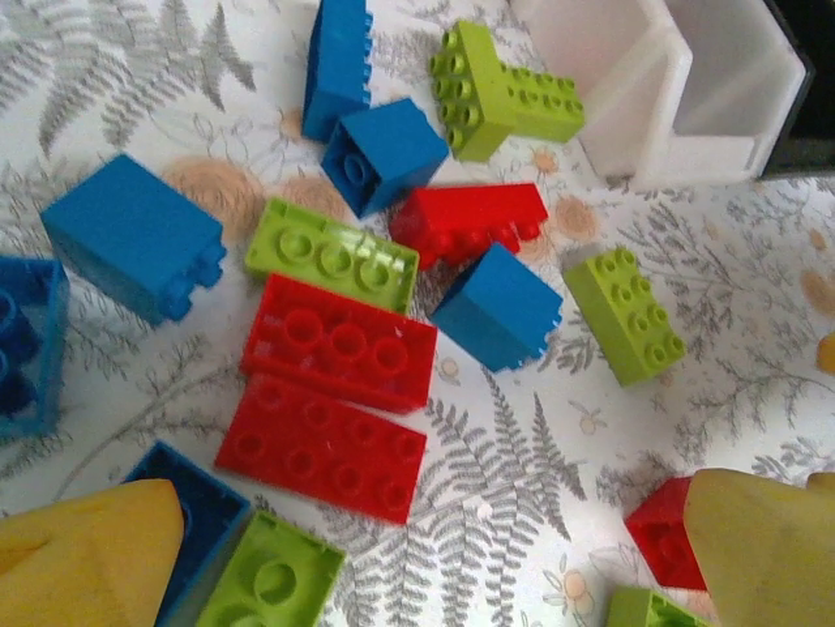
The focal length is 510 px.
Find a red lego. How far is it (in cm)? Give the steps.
Position in the image: (294, 438)
Endpoints: (233, 418), (416, 479)
Span in pixels = √((416 - 233)² + (479 - 418)²) = 193 px
Real span ≈ 6.3 cm
Distance = focal length · real span / span in pixels = 510 · 6.3 / 193 = 16.6 cm
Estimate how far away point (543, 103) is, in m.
0.278
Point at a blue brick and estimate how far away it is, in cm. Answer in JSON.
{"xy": [123, 229], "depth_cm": 14.9}
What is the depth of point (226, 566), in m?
0.145
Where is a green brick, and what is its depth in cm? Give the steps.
Position in the image: (303, 244)
Endpoints: (255, 233), (412, 292)
Span in pixels = √((412 - 255)² + (292 - 233)²) = 168 px
Real span ≈ 6.4 cm
Distance = focal length · real span / span in pixels = 510 · 6.4 / 168 = 19.4 cm
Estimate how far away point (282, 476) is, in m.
0.153
